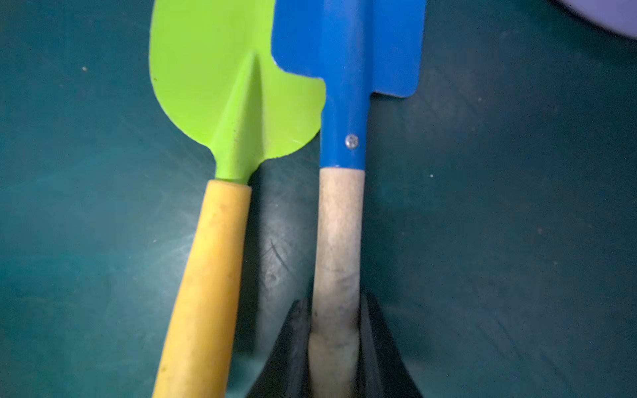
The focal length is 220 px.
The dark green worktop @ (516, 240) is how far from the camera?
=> 9.8 centimeters
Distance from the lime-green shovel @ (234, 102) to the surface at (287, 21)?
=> 3.7 centimeters
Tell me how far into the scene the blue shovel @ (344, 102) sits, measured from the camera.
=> 8.3 centimeters
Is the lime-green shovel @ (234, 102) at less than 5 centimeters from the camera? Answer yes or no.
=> no
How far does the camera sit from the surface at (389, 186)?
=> 9.9 centimeters
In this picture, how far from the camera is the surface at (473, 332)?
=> 9.9 centimeters
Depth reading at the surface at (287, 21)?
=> 9.0 centimeters
